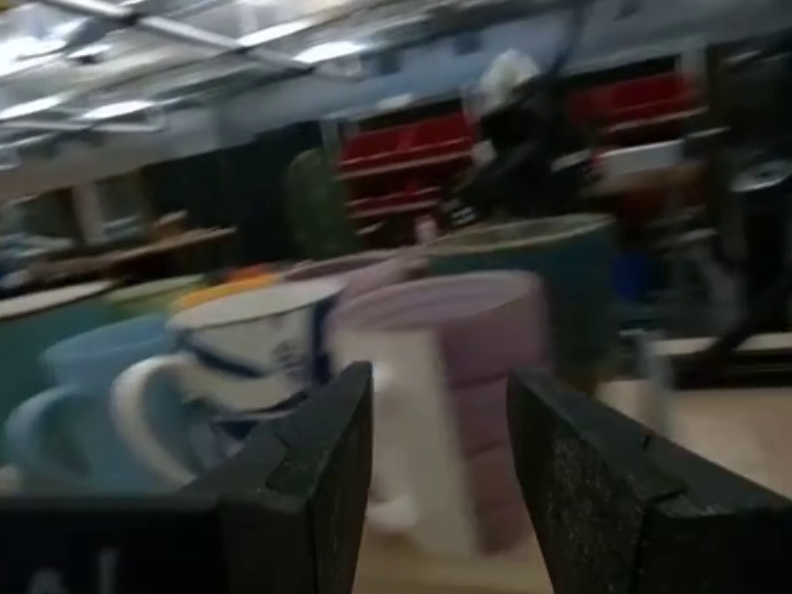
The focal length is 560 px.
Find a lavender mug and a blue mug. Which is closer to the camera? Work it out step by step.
Lavender mug: at (447, 332), depth ~ 19.5 cm
Blue mug: at (62, 442), depth ~ 27.6 cm
Comparison: 19.5 < 27.6
Closer to the camera: lavender mug
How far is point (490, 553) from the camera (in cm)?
21.9
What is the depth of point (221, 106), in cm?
460.8
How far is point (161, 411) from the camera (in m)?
0.255
